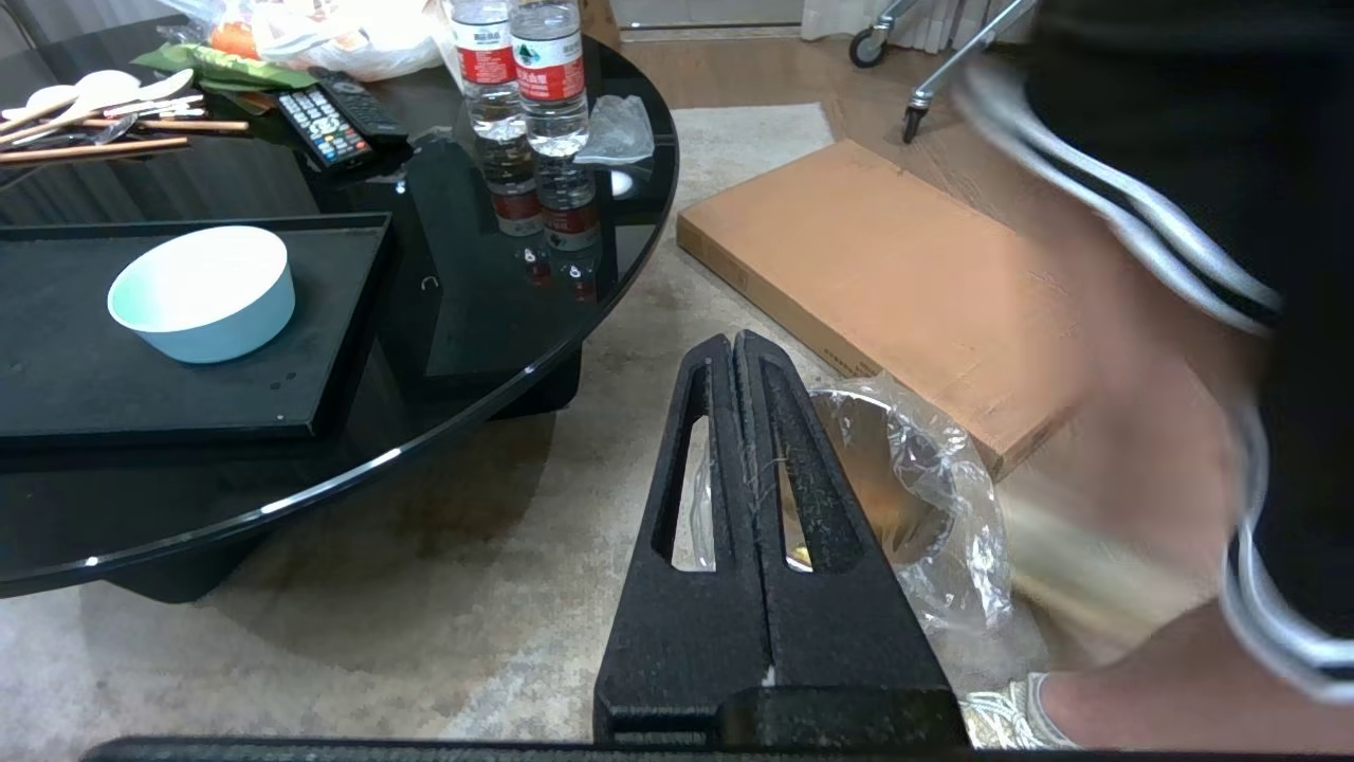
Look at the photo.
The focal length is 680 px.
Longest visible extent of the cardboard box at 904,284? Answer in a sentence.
I'd put the cardboard box at 904,284 at 689 mm.
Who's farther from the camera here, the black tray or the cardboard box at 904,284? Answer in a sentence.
The farther one is the cardboard box.
